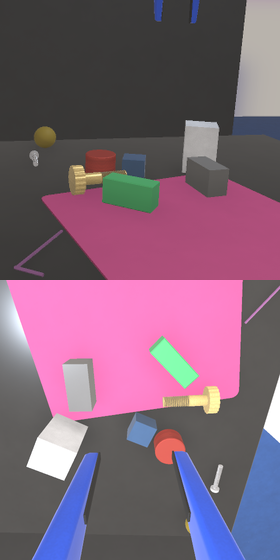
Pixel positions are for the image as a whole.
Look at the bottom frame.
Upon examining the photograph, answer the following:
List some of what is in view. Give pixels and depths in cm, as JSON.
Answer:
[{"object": "hex key", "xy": [262, 304], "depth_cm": 29.2}, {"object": "cylinder", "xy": [167, 444], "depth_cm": 34.2}, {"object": "block", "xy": [80, 384], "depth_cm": 29.4}, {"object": "cube", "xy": [141, 429], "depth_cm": 33.0}, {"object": "bolt", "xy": [204, 399], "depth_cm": 31.8}]

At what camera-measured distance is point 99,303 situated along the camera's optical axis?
0.289 metres

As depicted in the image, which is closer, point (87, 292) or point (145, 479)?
point (87, 292)

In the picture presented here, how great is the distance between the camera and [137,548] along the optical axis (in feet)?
2.009

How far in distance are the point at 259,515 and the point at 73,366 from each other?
163.3 cm

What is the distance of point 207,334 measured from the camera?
0.307 metres

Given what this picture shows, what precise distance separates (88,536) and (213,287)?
64.5 centimetres

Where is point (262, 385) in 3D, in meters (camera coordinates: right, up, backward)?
(0.180, 0.051, -0.340)

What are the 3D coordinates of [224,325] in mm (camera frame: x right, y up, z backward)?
(110, 124, -302)

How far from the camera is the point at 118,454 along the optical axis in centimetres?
38.7

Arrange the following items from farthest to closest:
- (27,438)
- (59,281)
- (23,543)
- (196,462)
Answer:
(23,543) → (196,462) → (27,438) → (59,281)

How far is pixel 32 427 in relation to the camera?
0.363 meters

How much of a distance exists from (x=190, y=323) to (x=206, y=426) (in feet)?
0.513

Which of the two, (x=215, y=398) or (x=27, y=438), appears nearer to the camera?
(x=215, y=398)

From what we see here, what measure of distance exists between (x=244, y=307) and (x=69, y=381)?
0.243 metres

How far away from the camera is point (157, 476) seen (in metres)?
0.407

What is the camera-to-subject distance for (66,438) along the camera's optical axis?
308 millimetres

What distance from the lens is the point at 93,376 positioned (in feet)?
1.066
